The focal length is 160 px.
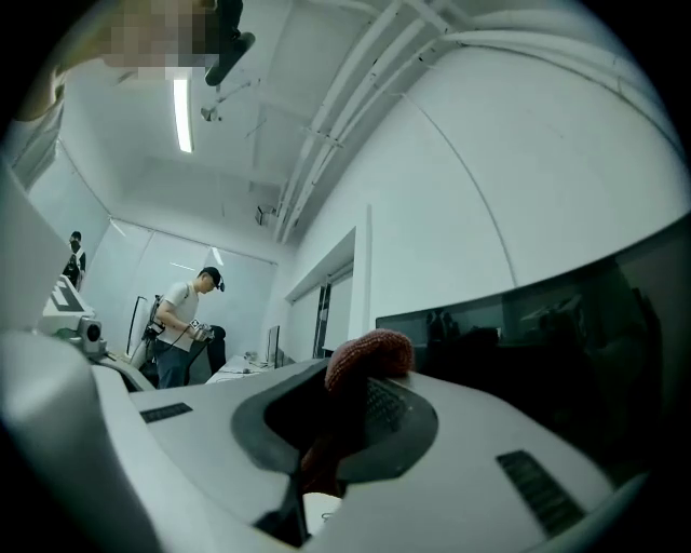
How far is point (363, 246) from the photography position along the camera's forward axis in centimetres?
73.2

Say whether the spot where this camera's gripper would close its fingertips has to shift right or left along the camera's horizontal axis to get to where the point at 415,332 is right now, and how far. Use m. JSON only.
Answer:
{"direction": "right", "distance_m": 0.075}

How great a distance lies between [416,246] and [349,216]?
681 mm

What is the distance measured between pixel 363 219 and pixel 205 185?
3.64m

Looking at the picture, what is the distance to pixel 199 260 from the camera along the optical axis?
7.157 feet

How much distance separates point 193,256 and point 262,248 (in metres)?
1.20

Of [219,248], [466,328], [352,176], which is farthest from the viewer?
[219,248]

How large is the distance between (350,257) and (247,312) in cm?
204.2

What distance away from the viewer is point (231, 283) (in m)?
2.34

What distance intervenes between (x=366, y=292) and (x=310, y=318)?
117.8cm

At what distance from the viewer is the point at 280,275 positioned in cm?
271.7

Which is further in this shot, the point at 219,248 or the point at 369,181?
the point at 219,248

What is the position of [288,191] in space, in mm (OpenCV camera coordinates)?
(-651, -1082, 1821)

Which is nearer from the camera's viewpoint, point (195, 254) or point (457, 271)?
point (457, 271)

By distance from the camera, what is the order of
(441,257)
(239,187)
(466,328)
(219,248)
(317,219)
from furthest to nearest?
(239,187), (219,248), (317,219), (441,257), (466,328)

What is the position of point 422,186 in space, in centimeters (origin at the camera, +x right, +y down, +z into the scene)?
(29.0, -33.4, 50.3)

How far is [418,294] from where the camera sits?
0.43m

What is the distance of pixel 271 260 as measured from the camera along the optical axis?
2.71 metres

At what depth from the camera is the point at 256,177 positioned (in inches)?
90.18

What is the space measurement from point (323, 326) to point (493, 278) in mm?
1280

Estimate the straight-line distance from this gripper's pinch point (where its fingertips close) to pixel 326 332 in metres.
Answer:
1.26

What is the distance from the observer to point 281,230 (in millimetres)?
2670

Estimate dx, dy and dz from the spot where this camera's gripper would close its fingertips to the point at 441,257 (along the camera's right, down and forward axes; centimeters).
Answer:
(27.1, -11.1, 28.7)

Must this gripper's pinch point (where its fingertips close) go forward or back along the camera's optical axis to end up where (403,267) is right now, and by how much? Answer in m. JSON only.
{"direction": "forward", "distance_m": 0.409}

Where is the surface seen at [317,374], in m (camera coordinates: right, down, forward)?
(-0.014, 0.056, 0.088)

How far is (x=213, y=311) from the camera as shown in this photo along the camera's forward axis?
2.10m

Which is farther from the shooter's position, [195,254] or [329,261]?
[195,254]
